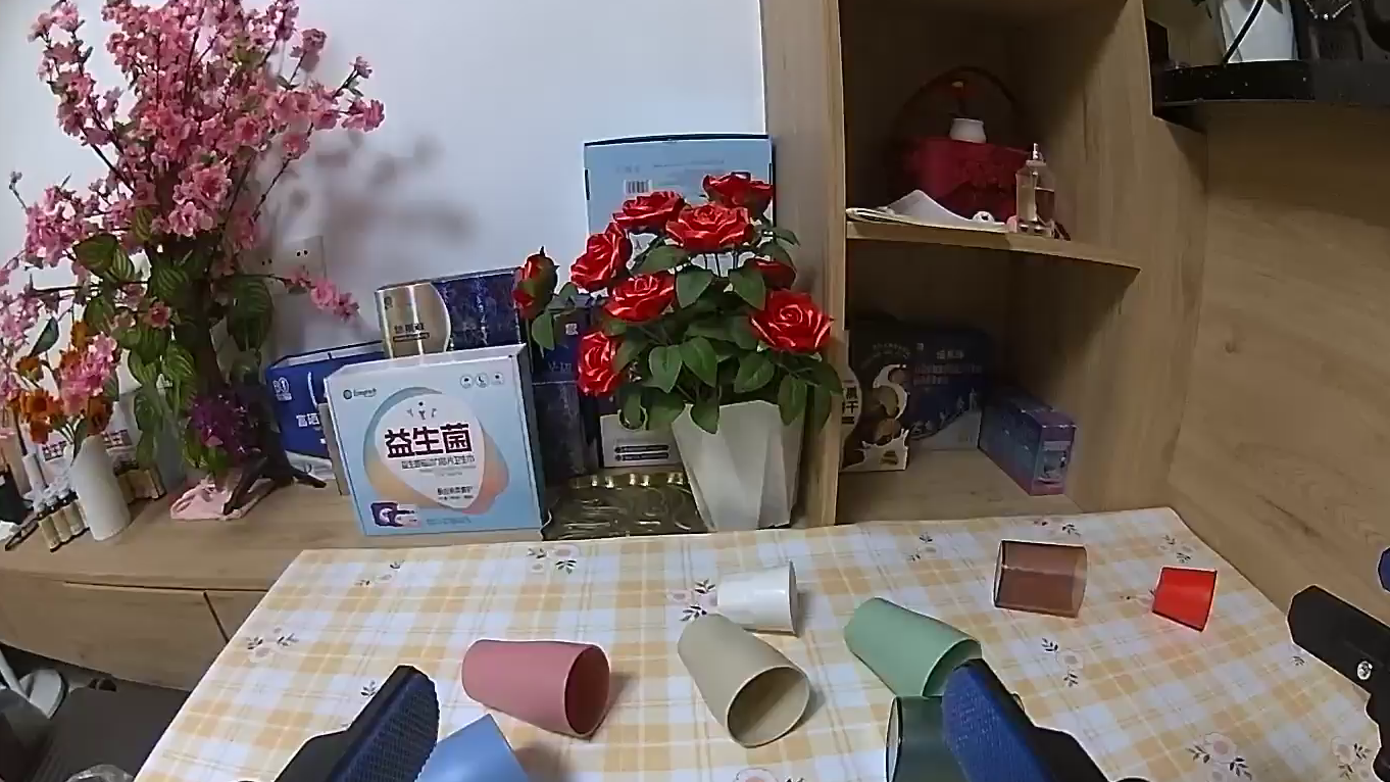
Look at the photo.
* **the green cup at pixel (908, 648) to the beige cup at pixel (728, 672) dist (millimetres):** 141
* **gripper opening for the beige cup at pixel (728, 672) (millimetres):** 64
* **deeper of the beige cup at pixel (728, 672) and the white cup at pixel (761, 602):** white cup
